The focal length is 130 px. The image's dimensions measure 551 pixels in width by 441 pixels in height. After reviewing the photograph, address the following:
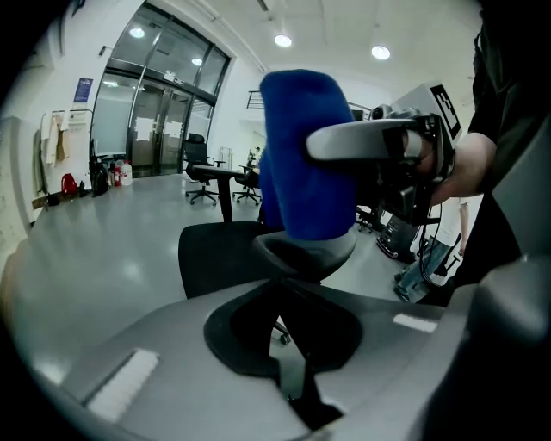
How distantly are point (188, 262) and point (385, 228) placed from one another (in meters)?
3.058

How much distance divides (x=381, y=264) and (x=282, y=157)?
8.168ft

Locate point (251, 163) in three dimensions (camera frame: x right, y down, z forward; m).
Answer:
(-1.278, -2.693, 6.185)

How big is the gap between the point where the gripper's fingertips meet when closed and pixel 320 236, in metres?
0.049

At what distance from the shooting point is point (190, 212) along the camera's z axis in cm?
171.9

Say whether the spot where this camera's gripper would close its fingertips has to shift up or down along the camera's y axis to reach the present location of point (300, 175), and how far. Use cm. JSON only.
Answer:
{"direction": "up", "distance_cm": 9.0}

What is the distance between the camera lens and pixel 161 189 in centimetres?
211.5

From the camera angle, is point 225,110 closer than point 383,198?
No

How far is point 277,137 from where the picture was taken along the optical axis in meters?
0.104

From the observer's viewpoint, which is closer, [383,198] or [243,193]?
[383,198]

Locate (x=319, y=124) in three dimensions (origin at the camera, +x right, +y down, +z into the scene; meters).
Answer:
(0.038, -0.083, 0.099)

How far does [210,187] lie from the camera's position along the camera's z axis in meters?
2.872

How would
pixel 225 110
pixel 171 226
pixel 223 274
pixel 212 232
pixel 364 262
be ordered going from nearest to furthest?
pixel 223 274, pixel 212 232, pixel 171 226, pixel 364 262, pixel 225 110

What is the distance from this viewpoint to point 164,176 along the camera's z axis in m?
2.908

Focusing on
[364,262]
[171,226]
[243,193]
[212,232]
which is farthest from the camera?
[243,193]

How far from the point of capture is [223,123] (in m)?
3.816

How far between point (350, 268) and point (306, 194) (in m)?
1.842

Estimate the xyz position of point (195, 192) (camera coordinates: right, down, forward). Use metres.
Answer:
(-1.480, -0.442, 2.119)

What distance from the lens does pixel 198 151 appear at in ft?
6.579

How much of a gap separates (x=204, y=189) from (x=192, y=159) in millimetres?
566

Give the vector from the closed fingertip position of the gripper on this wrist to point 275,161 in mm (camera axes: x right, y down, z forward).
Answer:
(-10, -103, 1)

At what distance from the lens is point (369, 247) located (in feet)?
7.100

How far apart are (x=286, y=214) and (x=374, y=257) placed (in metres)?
2.519

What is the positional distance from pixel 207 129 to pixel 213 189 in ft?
9.093

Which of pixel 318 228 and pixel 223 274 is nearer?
pixel 318 228

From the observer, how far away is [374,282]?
4.361 feet

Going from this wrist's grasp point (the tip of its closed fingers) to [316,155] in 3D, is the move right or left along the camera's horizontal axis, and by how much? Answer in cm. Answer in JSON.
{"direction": "right", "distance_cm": 2.6}
